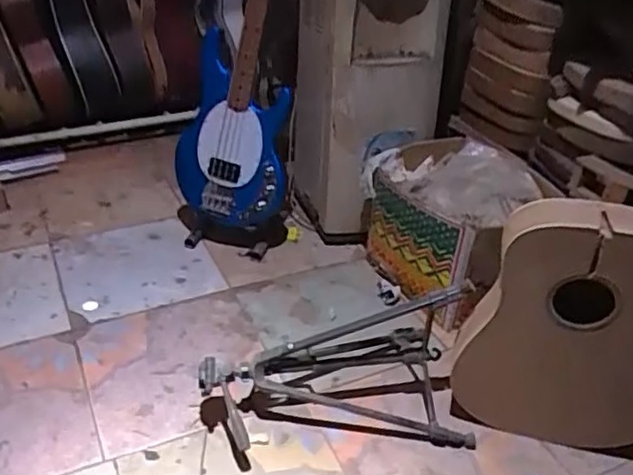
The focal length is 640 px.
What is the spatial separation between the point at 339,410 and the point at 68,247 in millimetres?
924

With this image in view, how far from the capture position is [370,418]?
1293mm

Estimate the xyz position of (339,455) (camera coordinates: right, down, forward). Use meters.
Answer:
(0.045, 0.429, 1.248)

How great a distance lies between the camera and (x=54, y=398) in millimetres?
1323

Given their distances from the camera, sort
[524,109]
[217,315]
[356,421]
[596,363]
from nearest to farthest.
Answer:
[596,363], [356,421], [217,315], [524,109]

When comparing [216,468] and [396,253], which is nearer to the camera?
[216,468]

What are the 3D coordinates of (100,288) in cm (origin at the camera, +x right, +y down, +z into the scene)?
(-57.1, 13.5, 166.8)

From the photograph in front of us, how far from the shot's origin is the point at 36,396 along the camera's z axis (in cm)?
132.4

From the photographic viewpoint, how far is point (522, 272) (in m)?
1.102

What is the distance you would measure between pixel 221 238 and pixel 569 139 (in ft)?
3.062

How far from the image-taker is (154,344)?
1.454m

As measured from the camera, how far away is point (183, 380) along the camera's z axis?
1365 mm

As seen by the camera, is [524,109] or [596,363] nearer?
[596,363]

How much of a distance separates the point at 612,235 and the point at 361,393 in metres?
0.630

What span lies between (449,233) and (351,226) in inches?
14.97

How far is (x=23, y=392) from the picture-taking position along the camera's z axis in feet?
4.379

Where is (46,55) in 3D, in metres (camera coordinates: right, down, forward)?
(-0.885, -0.598, 2.078)

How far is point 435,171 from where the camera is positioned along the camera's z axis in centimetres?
161.3

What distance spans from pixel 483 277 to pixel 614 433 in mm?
399

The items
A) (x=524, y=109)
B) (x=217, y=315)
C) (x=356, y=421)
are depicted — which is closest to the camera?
(x=356, y=421)

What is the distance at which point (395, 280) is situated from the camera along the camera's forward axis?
1.628 metres

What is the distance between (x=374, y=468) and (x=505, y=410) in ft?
0.961

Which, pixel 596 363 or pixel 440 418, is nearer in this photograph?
pixel 596 363
